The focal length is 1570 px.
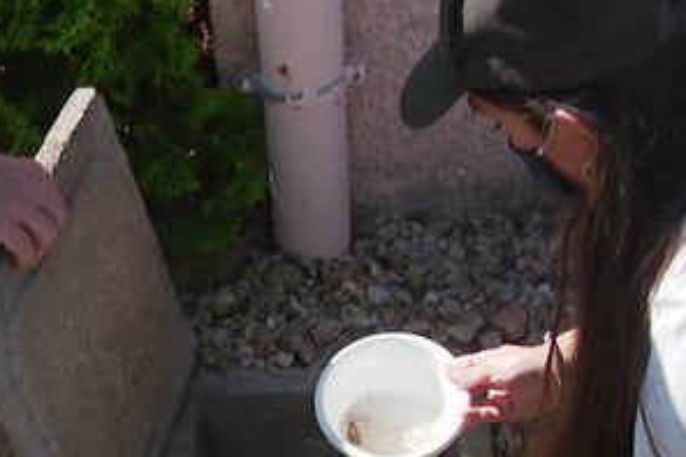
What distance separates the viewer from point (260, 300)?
3.26 metres

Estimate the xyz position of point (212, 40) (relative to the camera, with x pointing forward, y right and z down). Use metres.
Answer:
(3.27, -0.27, -0.39)

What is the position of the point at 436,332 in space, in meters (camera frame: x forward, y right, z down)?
(3.16, 0.19, 0.21)

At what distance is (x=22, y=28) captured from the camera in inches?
113

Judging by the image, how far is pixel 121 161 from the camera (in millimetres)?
2800

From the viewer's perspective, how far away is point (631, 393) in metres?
1.91

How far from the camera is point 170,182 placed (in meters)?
3.06

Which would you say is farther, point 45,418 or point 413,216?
point 413,216

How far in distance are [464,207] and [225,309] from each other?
0.62m

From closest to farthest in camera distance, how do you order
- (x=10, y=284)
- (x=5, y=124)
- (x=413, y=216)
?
(x=10, y=284), (x=5, y=124), (x=413, y=216)

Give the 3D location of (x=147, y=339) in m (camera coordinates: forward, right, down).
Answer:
(2.89, -0.36, 0.21)

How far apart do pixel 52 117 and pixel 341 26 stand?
0.59 metres

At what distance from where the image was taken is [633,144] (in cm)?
174

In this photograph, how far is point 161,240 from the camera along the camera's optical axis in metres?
3.19

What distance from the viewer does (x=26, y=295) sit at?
245cm

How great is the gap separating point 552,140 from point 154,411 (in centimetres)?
131

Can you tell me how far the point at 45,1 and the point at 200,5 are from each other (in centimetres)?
51

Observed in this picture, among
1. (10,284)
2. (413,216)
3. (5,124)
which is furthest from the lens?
(413,216)

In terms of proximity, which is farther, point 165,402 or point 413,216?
point 413,216

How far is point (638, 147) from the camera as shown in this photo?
174 cm

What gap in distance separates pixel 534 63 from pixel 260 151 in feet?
4.97

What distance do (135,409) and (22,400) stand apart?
1.32 ft

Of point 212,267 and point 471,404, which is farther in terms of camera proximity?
point 212,267
